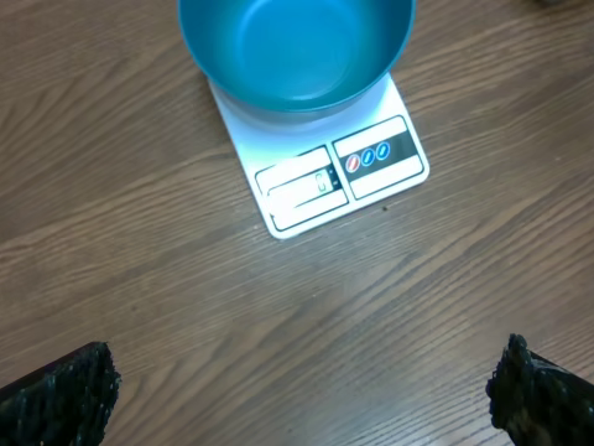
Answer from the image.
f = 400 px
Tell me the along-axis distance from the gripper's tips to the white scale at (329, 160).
around 268 mm
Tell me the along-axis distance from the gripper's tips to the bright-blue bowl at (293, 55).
around 301 mm
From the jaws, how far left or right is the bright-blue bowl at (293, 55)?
left: 17 mm
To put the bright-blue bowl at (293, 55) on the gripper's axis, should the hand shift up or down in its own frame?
up
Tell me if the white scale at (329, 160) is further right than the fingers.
yes
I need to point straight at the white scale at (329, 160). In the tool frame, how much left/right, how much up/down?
right: 14 mm and down: 32 mm
